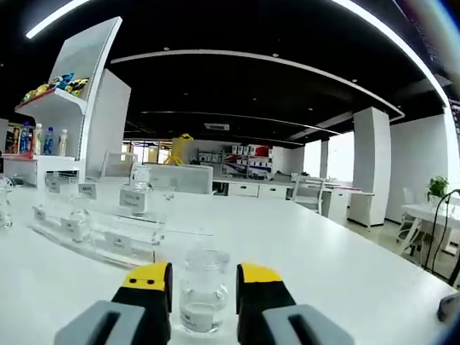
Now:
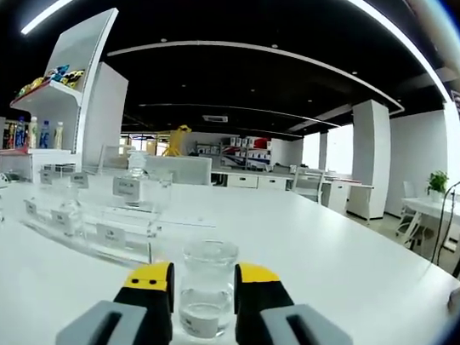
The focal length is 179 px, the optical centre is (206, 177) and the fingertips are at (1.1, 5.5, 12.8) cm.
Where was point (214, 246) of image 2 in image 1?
[211, 253]
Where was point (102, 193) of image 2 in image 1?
[109, 204]
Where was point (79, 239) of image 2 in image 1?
[87, 245]
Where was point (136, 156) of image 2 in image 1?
[141, 171]
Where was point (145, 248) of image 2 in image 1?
[150, 254]
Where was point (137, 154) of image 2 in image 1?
[142, 169]
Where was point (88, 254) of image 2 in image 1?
[95, 259]
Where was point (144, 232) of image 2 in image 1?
[149, 241]
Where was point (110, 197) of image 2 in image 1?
[116, 207]
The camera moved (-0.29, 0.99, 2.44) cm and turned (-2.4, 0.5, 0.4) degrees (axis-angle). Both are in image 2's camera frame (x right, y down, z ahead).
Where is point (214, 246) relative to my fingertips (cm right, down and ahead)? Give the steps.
In image 1: (211, 253)
Lens distortion: small
Without the rotation = (211, 253) rotated by (2.4, -0.5, -0.4) degrees = (210, 244)
Shift in x = 210 − 214 = -4 px, too small to triangulate
Estimated depth ≈ 11.6 cm
Right of the camera ≈ 0.5 cm
Down from the camera ≈ 4.7 cm
Offset = (right, down, depth) − fingertips = (0.5, 4.7, 11.6) − (1.1, 5.5, 12.8) = (-0.6, -0.8, -1.2) cm
Is that point where the fingertips would close? yes
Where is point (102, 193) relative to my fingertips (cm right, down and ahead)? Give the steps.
In image 1: (109, 204)
Lens distortion: too large to triangulate
Estimated depth ≈ 25.8 cm
Right of the camera ≈ -17.0 cm
Down from the camera ≈ 2.7 cm
Offset = (right, down, depth) − fingertips = (-17.0, 2.7, 25.8) − (1.1, 5.5, 12.8) = (-18.1, -2.8, 13.0) cm
Is that point where the fingertips would close? no
